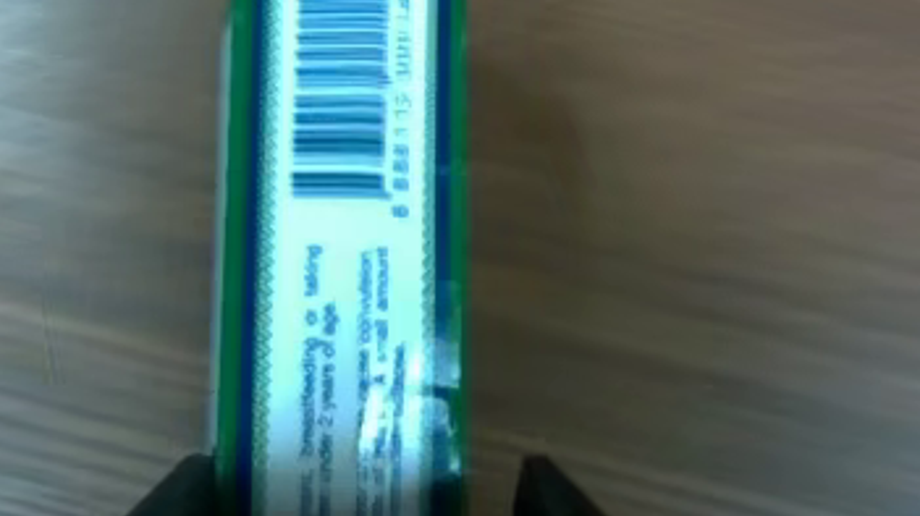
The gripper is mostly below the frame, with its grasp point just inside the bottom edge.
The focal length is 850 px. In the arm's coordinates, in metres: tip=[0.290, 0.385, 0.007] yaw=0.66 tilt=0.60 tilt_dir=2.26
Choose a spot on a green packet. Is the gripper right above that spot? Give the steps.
Green packet: at (339, 281)
Going straight down, the gripper lands at: (367, 495)
Gap right in the image ≈ -0.002 m
Gap up in the image ≈ 0.022 m
Image right, in the arm's axes = (cos(yaw), sin(yaw)) = (cos(0.66), sin(0.66)) = (0.790, 0.613)
Image up, in the arm's axes = (-sin(yaw), cos(yaw)) = (-0.613, 0.790)
Move = gap right × image right + gap up × image up = -0.002 × (0.790, 0.613) + 0.022 × (-0.613, 0.790) = (-0.015, 0.016) m
Goal = tip + move = (0.290, 0.385) + (-0.015, 0.016) = (0.275, 0.401) m
Distance to move = √((-0.015)² + 0.016²) = 0.022 m
Lined up (within 0.02 m)? 0.022 ≥ 0.02, so no
